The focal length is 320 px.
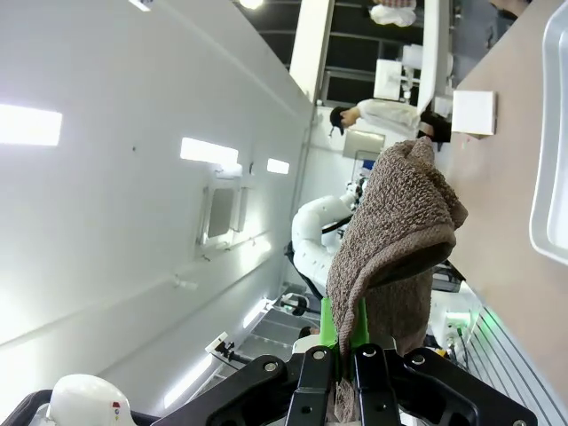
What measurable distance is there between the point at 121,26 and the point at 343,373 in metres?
2.235

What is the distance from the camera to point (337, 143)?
5.760m

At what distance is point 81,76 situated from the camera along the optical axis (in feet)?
4.786

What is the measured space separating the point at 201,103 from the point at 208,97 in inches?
4.27

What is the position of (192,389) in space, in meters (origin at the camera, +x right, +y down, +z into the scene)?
(-0.992, 1.893, 3.269)

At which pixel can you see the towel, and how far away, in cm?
(395, 231), 10.8 cm

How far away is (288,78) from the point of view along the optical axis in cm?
474.9

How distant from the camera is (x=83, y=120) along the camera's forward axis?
1566 millimetres

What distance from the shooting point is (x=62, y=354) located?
158.6cm

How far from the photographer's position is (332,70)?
614.0 centimetres

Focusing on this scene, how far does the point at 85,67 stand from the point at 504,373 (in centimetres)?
222.1

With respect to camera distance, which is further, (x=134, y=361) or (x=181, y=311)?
(x=181, y=311)

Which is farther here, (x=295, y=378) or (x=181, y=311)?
(x=181, y=311)

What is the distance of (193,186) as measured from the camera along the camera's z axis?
2.847 m

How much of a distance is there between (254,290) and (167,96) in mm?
3321

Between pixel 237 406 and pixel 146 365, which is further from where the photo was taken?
pixel 146 365

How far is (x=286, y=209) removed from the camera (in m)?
5.568

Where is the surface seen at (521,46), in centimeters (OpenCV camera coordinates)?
(48.0, -34.9, 44.1)
